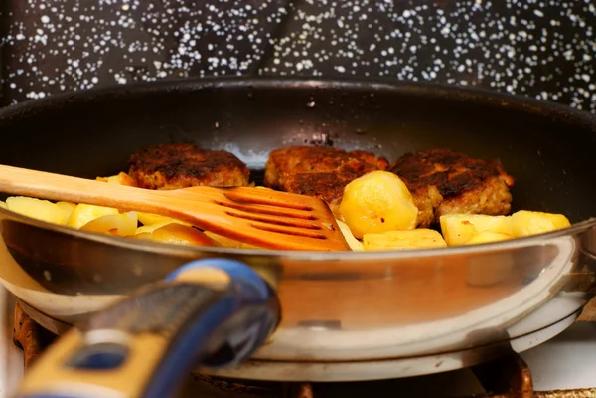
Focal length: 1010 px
Looking at this photo, what's the depth of the meat patty at [319, 171]?
Answer: 54.5 centimetres
checking depth order, point [460, 35] or the potato slice at [404, 240] nearer the camera?
Answer: The potato slice at [404, 240]
Quick one: depth of point [322, 134]?
Answer: 61.4 centimetres
distance from camera to point [194, 101]?
Answer: 59.6 centimetres
Distance of point [380, 34] from the lens?
Answer: 68.0 centimetres
How far are the potato slice at [404, 240] and the meat patty at [319, 171] from each other?
Answer: 9.4 centimetres
